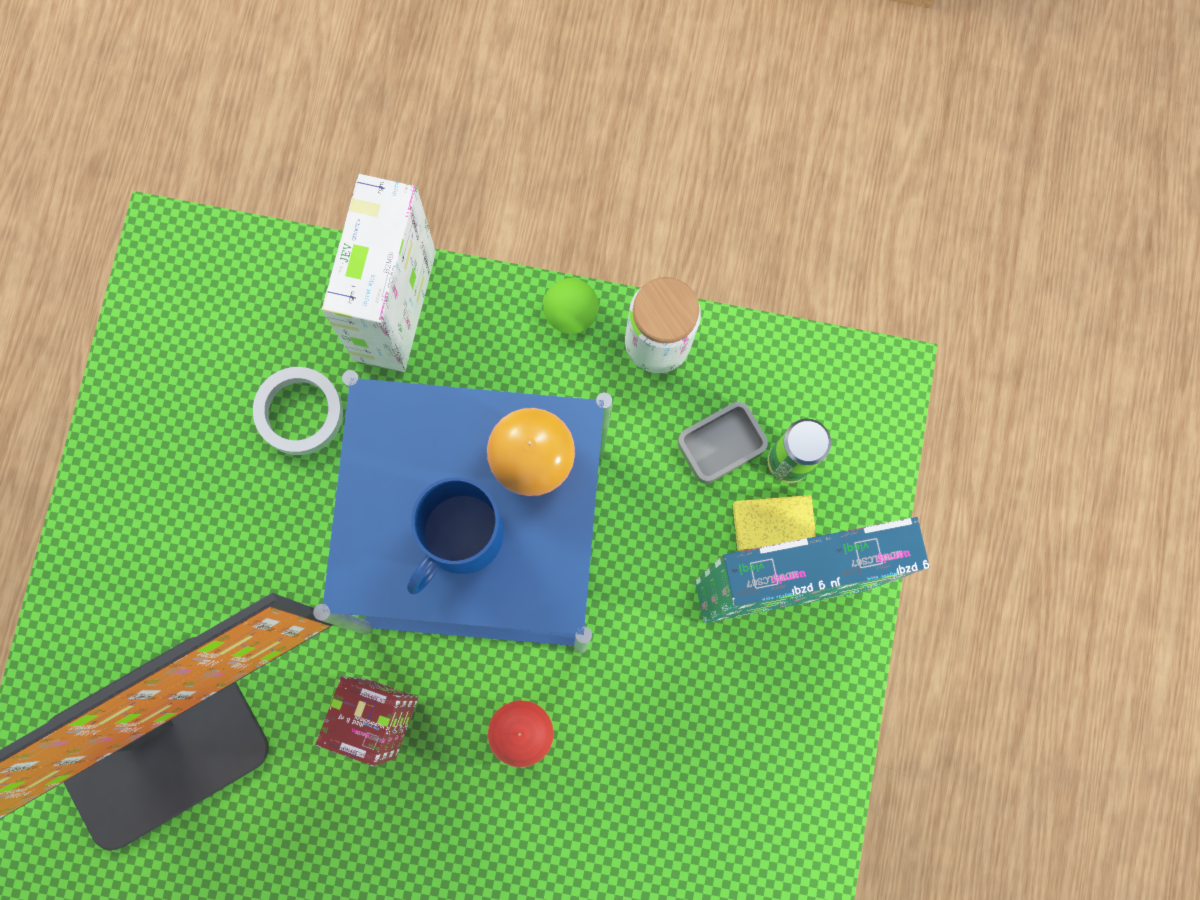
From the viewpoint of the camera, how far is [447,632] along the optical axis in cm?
160.5

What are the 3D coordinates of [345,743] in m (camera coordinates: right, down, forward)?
(-0.259, 0.299, 1.400)

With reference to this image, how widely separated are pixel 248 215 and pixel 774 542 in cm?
75.8

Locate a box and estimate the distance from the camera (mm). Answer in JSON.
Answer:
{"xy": [810, 569], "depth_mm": 1333}

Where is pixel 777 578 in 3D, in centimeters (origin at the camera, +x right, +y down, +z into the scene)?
(17.2, 12.4, 133.0)

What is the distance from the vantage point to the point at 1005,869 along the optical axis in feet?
7.54

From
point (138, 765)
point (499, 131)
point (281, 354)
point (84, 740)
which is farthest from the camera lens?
point (499, 131)

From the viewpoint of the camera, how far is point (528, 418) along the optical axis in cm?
129.0

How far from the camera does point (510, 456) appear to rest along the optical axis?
4.199ft

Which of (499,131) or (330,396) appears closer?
(330,396)

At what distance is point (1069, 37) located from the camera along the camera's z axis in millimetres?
2573

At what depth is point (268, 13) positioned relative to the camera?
8.343ft

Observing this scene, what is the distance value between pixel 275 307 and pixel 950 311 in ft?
4.27

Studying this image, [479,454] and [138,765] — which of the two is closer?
[479,454]

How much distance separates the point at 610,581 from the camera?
1626 millimetres

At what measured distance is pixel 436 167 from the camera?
2497mm

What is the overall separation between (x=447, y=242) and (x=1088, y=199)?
3.849 ft

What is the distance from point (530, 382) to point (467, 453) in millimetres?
328

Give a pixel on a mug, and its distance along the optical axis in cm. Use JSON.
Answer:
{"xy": [454, 529], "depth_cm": 133.6}
